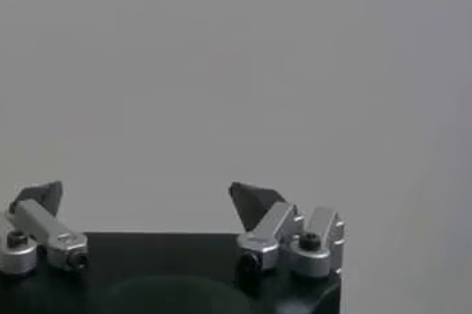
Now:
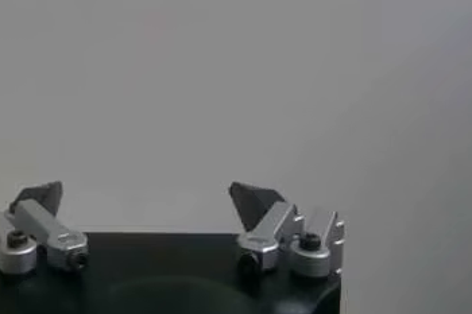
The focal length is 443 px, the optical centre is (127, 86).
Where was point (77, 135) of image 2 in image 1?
[140, 221]
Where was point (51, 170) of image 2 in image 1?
hidden
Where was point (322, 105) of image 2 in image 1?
[428, 196]
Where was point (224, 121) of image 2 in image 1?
[307, 211]
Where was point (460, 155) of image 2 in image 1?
out of view
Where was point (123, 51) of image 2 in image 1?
[189, 130]
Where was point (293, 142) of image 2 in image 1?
[393, 239]
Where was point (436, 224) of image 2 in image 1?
out of view
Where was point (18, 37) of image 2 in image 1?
[77, 113]
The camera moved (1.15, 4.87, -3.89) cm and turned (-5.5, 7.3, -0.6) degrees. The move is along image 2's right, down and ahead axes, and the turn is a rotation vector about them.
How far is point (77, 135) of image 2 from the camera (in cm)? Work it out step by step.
Same point in image 1: (140, 221)
Lens distortion: small
Without the rotation = (140, 221) rotated by (5.5, -7.3, 0.6) degrees = (83, 176)
Parallax in y = 176 - 135 = 41 px
Pixels from centre = 176 - 86 = 90 px
Depth = (focal length * move down - pixels from centre * move ahead) / parallax = (443 * 4.87 - 90 * (-3.89)) / 41 = (2157.41 - (-350.1)) / 41 = 2507.51 / 41 = 61.2 cm
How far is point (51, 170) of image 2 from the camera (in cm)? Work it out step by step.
Same point in image 1: hidden, so can't triangulate
Depth: about 61.4 cm
